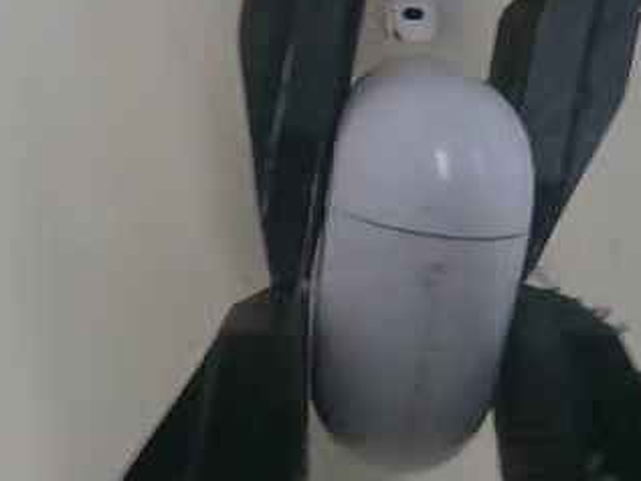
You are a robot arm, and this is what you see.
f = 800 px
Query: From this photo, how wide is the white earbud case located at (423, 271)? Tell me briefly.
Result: About 20 mm across.
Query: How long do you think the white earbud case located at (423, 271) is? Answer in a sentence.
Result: It measures roughly 42 mm.
